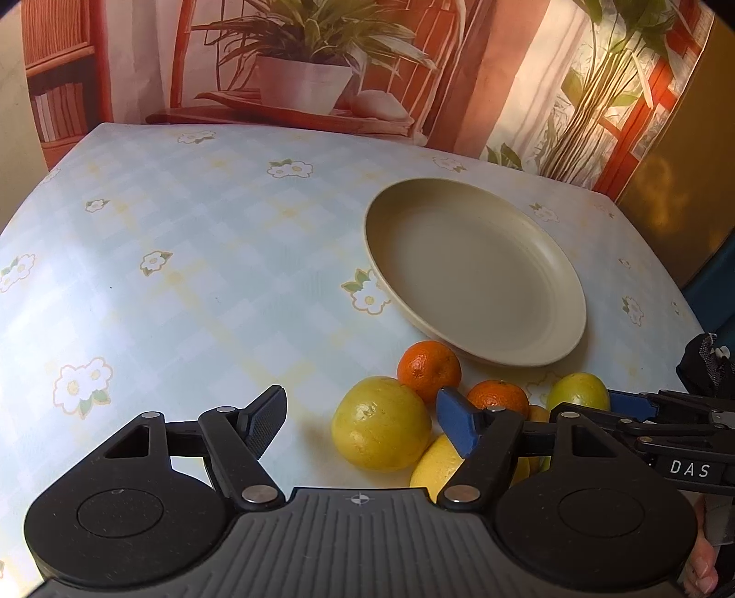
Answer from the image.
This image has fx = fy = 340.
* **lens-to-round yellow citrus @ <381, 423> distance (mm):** 142
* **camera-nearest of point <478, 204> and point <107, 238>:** point <107, 238>
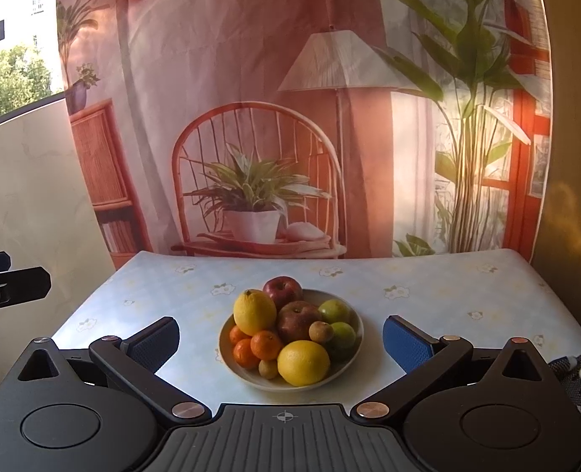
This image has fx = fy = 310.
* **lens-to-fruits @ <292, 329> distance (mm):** 371
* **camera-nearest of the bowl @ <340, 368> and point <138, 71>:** bowl @ <340, 368>
